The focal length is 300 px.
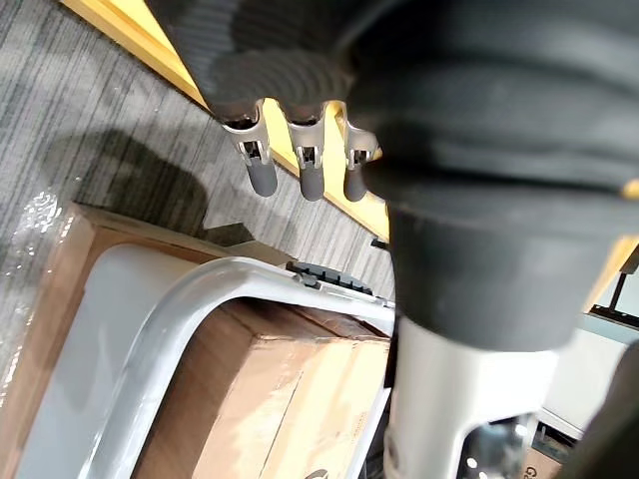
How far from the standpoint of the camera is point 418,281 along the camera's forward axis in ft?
0.214

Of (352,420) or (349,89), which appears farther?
(352,420)

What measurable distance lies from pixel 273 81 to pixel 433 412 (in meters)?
0.117

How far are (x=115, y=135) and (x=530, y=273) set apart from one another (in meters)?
0.632

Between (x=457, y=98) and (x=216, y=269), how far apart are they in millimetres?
194

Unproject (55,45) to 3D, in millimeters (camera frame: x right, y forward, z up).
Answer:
(-396, 425, 289)

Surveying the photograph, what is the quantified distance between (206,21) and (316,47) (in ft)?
0.075

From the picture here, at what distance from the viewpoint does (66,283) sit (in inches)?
15.98

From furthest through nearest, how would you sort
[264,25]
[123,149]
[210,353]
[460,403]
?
[123,149] → [210,353] → [460,403] → [264,25]

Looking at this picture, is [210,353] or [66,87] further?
[66,87]

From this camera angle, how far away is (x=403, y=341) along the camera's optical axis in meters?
0.075

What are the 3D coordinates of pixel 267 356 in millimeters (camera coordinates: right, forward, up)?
(-49, 236, -87)

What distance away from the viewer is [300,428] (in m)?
0.301

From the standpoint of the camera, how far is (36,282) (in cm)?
47.7

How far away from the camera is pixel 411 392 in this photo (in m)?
0.114

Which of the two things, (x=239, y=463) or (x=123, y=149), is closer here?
(x=239, y=463)

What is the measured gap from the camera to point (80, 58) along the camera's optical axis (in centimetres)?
44.8

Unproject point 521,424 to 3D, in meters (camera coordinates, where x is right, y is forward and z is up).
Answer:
(0.041, 0.064, -0.038)

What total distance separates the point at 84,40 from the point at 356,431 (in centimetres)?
69.3

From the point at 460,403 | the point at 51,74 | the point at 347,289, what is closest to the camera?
the point at 460,403

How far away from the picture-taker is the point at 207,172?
63.5 cm

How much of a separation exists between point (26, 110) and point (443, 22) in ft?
2.005

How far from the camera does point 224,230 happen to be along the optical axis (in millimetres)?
705
